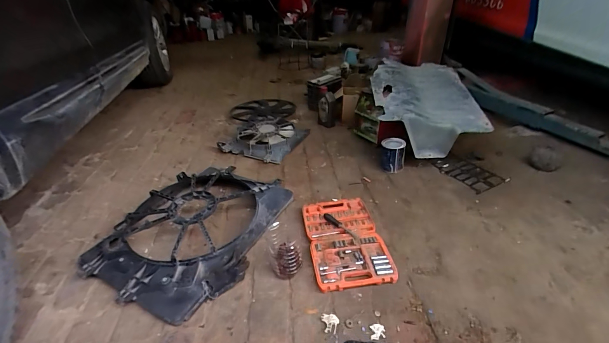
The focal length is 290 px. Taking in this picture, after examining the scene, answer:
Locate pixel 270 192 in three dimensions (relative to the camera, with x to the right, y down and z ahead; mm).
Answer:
(-142, 87, 1227)

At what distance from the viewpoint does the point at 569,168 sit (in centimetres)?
127.5

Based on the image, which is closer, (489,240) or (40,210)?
(489,240)

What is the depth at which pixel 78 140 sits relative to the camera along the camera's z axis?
192.1 cm

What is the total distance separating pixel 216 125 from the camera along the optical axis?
6.513ft

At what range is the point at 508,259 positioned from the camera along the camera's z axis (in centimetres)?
92.6

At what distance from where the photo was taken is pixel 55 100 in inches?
40.91

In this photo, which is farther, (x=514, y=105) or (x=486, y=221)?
(x=514, y=105)

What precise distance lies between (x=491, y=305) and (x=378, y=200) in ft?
1.692

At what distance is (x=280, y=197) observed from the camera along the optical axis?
121.2 cm

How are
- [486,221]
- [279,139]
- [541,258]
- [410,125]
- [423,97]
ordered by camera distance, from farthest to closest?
[279,139] → [423,97] → [410,125] → [486,221] → [541,258]

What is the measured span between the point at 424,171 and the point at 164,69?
91.40 inches

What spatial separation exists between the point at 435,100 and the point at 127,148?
1.719 metres

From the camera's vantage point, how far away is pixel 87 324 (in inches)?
32.66

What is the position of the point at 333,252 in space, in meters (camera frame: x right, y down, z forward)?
(0.097, 0.267, 0.972)

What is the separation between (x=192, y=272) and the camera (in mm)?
895

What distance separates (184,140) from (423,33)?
1556 millimetres

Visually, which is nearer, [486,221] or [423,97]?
[486,221]

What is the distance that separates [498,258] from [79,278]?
134.7 centimetres

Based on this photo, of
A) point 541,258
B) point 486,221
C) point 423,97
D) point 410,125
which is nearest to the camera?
point 541,258

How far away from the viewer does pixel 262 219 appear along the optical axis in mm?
1094

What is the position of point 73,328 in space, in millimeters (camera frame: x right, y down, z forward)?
(-651, 442, 826)

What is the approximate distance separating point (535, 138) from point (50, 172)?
2.516m
